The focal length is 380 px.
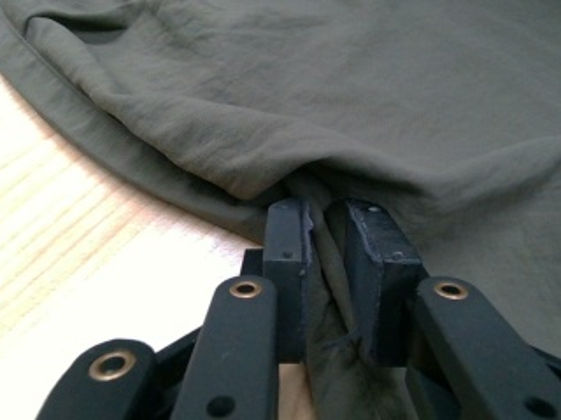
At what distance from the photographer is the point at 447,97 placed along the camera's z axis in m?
0.147

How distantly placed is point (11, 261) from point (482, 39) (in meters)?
0.203

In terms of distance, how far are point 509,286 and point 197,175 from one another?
0.302ft

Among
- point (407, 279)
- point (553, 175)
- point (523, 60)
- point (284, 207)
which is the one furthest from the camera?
point (523, 60)

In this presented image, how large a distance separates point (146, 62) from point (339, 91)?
6.9 centimetres

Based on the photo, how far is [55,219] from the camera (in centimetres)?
12.1

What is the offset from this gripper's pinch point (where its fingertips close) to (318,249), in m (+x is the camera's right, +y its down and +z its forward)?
(-0.003, 0.002, -0.017)

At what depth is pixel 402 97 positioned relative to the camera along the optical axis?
14.3 centimetres

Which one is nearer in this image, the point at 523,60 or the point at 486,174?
the point at 486,174

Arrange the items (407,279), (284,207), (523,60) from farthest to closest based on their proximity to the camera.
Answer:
(523,60) → (284,207) → (407,279)

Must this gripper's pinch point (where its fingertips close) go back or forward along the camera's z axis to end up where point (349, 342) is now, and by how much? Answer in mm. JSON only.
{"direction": "back", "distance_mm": 27}

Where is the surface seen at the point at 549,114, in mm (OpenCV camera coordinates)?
(109, -39, 150)

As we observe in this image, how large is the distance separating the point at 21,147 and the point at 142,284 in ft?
0.222

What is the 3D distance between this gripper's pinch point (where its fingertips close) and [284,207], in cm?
2.2

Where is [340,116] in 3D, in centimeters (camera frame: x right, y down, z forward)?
(2.1, -3.3, 13.2)

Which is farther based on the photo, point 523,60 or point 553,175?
point 523,60

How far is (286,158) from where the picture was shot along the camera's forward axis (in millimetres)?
95

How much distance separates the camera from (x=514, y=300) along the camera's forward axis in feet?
0.332

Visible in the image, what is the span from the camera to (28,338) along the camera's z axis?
0.104 m

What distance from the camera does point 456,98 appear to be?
14.8cm

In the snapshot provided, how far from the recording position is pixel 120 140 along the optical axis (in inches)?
4.46

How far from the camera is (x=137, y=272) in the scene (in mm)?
115

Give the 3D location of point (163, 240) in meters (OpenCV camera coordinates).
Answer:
(-0.033, 0.009, 0.109)

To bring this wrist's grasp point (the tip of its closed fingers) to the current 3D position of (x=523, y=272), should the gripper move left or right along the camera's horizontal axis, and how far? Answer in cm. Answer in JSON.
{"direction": "right", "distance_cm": 5.6}

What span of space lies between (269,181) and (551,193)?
0.090 meters

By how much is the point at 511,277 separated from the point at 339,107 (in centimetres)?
7.7

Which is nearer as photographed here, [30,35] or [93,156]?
[93,156]
